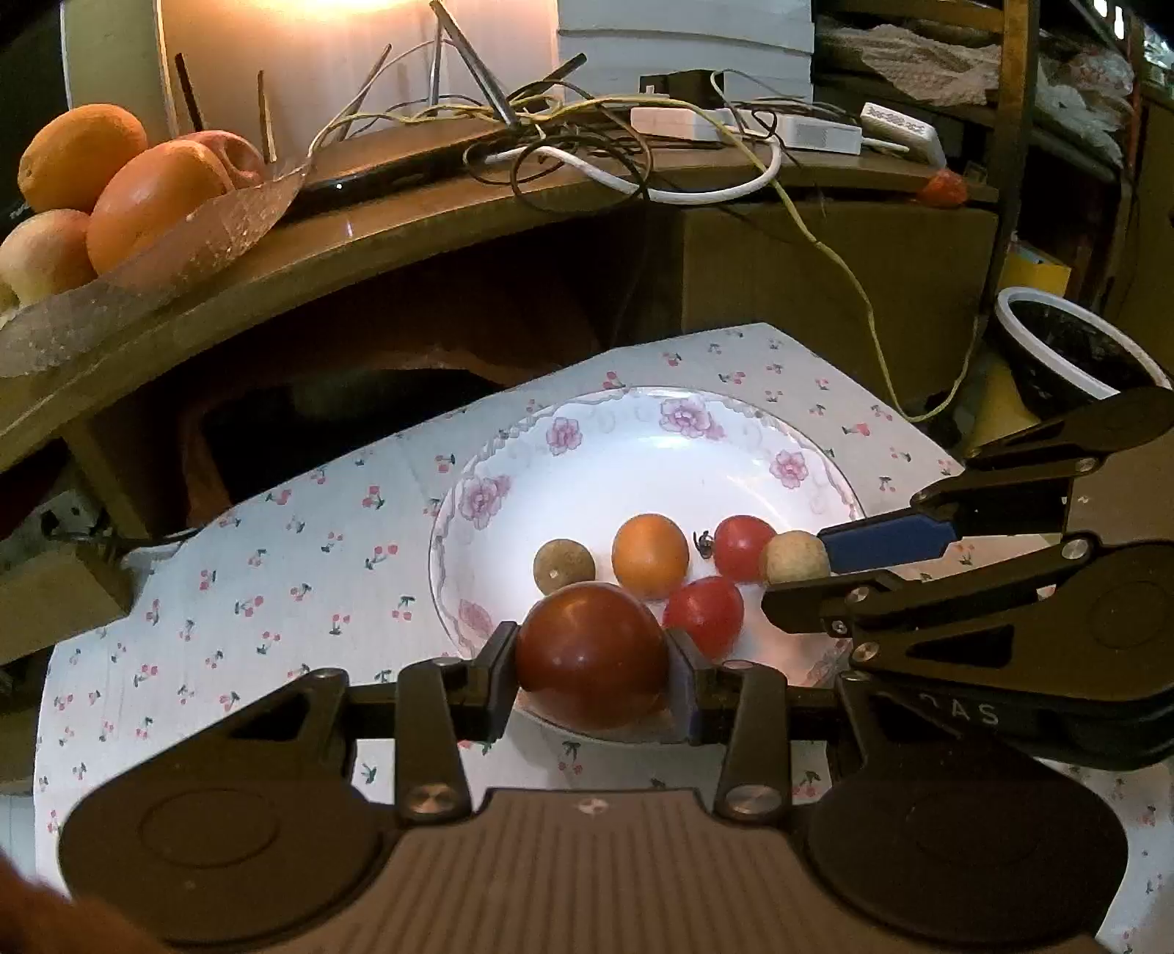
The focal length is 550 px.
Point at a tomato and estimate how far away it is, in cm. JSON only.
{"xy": [591, 654], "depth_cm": 12.4}
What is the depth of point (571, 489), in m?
0.266
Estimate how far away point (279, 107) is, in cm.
41.0
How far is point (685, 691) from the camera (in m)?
0.107
